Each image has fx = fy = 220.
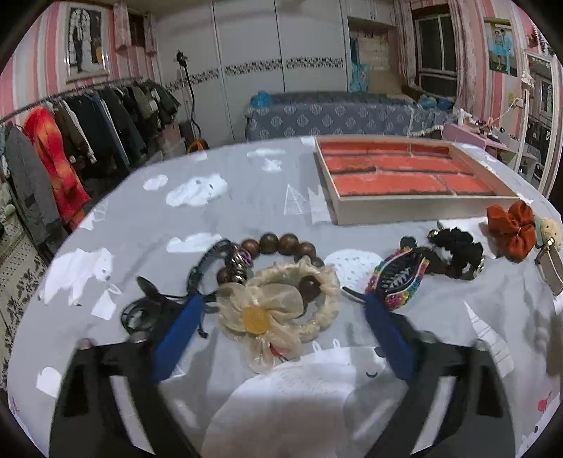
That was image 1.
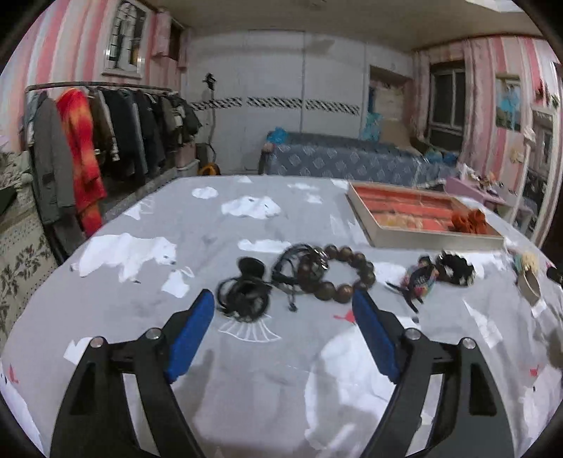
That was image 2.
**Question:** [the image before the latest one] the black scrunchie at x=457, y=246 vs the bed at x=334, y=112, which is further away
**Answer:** The bed

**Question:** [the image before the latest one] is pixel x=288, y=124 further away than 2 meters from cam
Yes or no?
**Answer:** No

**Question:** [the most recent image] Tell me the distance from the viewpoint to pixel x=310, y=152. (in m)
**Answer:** About 1.51 meters

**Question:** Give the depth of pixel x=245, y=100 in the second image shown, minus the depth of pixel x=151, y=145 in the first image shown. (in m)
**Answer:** 0.92 meters

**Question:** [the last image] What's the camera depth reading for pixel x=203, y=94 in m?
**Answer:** About 2.87 meters

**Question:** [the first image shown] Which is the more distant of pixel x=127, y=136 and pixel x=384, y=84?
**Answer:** Pixel x=384, y=84

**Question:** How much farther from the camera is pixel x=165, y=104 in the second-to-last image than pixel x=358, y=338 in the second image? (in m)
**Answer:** 1.67 meters

